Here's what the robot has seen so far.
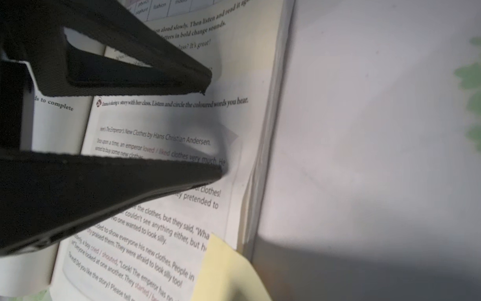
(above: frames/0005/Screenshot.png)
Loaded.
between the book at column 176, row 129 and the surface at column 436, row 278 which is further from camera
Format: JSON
{"answer": "book at column 176, row 129"}

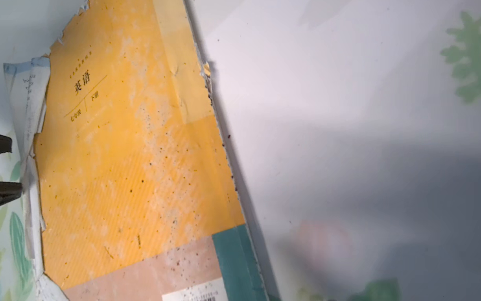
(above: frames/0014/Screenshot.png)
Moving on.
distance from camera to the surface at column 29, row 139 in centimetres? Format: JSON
{"answer_cm": 23.8}

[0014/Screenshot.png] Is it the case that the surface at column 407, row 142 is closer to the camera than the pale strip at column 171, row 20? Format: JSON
{"answer": true}

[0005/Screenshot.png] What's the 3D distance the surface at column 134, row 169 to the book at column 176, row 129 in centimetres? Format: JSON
{"answer_cm": 6.1}

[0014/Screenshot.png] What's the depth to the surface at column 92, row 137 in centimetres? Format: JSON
{"answer_cm": 19.4}

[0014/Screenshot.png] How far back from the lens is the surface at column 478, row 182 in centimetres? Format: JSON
{"answer_cm": 10.8}

